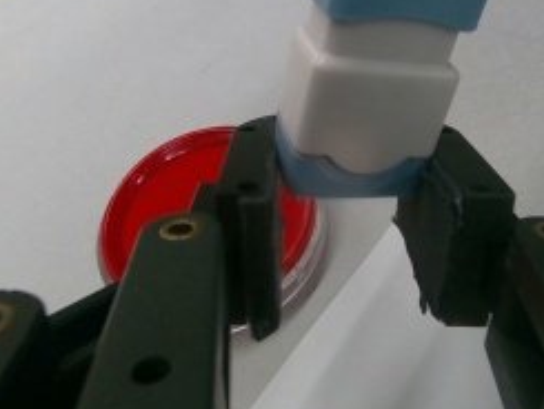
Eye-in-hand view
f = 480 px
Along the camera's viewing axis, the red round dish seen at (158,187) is 18.1 cm out.
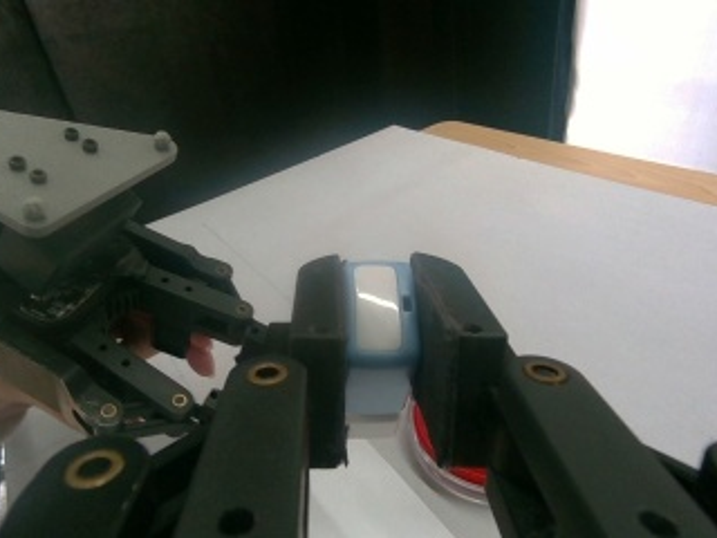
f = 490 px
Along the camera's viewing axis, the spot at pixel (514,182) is 46.5 cm out.
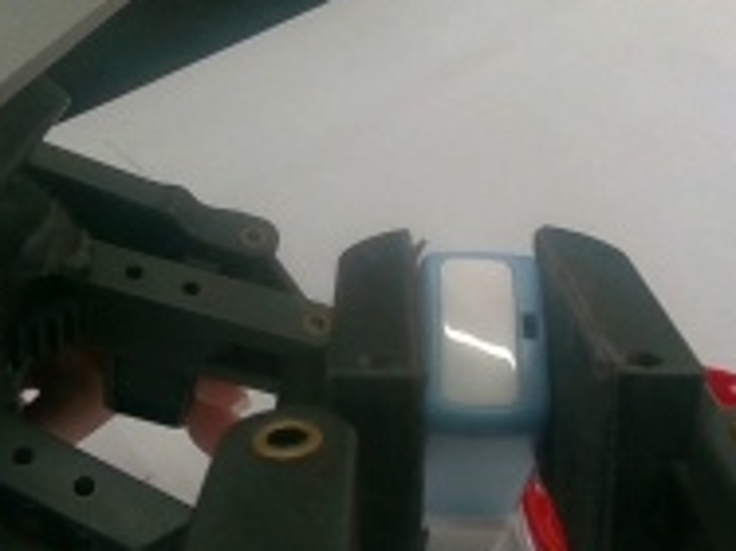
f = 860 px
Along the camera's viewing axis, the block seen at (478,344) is 9.0 cm out.
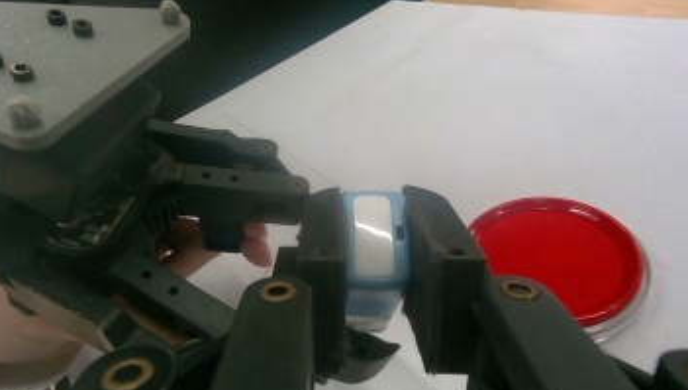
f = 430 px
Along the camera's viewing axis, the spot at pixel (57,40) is 10.7 cm out.
